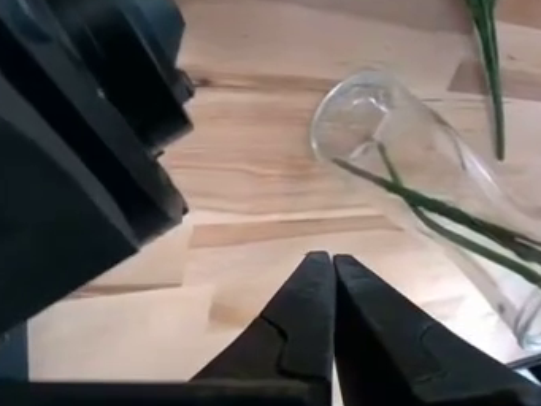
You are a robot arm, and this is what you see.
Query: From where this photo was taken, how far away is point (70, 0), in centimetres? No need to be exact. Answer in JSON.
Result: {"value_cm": 6}
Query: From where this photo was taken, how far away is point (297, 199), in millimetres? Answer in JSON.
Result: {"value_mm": 299}
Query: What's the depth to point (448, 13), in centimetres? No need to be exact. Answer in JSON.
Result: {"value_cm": 27}
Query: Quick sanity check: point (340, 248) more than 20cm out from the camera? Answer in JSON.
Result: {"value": true}
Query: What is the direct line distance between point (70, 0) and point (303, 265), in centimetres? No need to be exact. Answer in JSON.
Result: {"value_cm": 6}
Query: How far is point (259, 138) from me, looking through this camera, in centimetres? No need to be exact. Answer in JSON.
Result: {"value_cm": 26}
